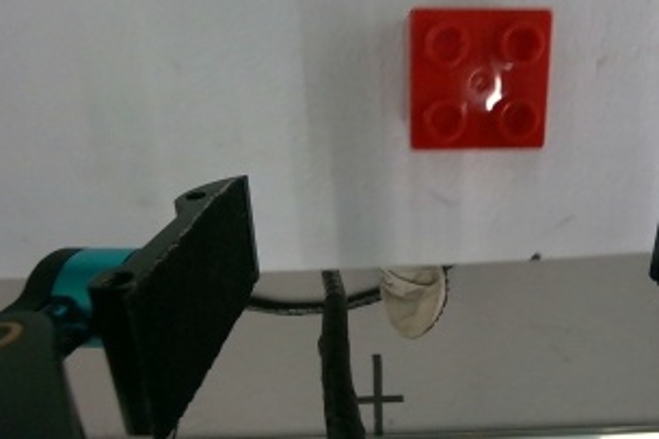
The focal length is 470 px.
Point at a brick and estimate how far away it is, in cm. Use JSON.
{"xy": [478, 78], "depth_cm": 10.7}
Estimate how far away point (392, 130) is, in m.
0.149
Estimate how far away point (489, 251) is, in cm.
16.2
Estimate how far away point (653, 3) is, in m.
0.143
